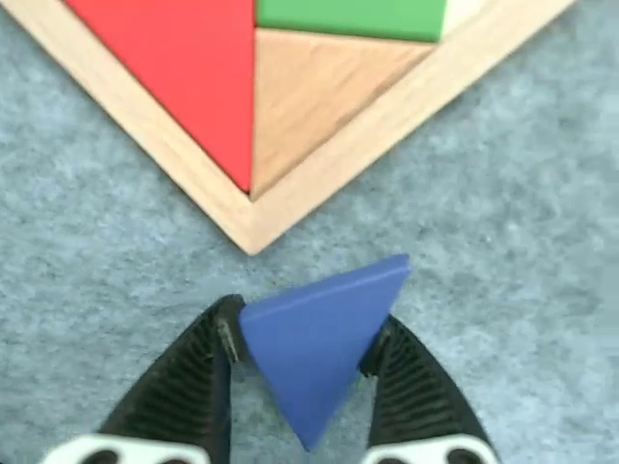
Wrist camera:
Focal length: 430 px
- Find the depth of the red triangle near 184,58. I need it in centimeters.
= 8.6
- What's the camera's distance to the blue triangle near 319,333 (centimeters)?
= 10.4
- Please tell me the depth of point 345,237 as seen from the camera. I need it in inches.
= 4.3
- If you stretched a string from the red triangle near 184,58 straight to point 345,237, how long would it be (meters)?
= 0.053
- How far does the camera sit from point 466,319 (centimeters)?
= 11.7
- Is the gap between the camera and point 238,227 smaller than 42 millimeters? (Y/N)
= N
